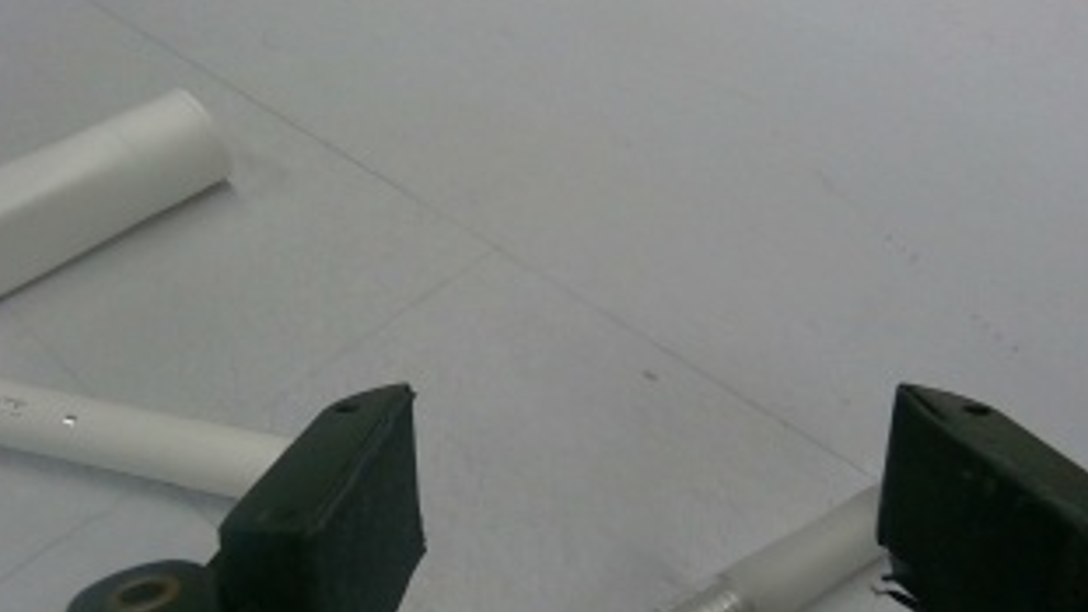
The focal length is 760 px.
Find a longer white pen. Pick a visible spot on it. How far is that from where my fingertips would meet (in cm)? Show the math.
Where the fingertips would meet: at (643, 438), depth ~ 11.2 cm
Longer white pen: at (194, 456), depth ~ 13.8 cm
Ahead = object depth - fingertip depth = 13.8 - 11.2 = 2.6 cm
Right of the fingertips ~ -8.0 cm
Down from the fingertips ~ 0.5 cm
Total distance = sqrt(ahead**2 + right**2 + down**2) = sqrt(2.6**2 + (-8.0)**2 + 0.5**2) = 8.4 cm
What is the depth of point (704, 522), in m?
0.146
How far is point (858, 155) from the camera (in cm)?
22.8
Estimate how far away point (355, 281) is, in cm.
18.6
